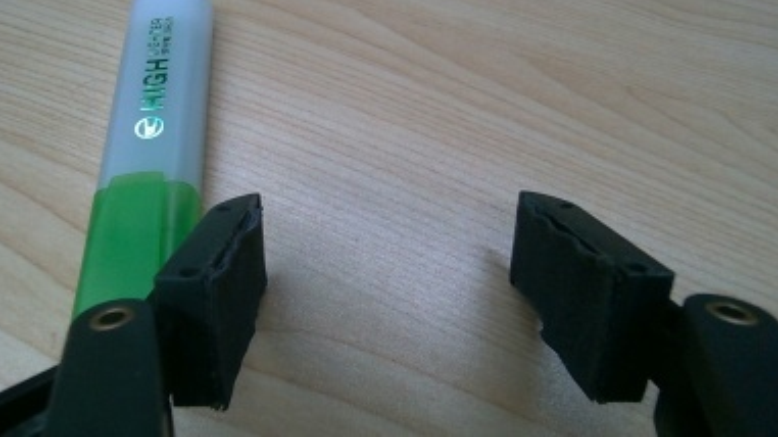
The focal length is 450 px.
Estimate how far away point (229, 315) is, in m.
0.070
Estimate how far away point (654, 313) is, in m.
0.063
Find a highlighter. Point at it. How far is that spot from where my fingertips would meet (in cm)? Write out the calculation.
Where the fingertips would meet: at (385, 217), depth ~ 11.2 cm
Highlighter: at (146, 215), depth ~ 10.0 cm
Forward = object depth - fingertip depth = 10.0 - 11.2 = -1.2 cm
Right of the fingertips ~ -5.5 cm
Down from the fingertips ~ -0.1 cm
Total distance = sqrt(forward**2 + right**2 + down**2) = sqrt((-1.2)**2 + (-5.5)**2 + (-0.1)**2) = 5.6 cm
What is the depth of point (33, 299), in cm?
10.5
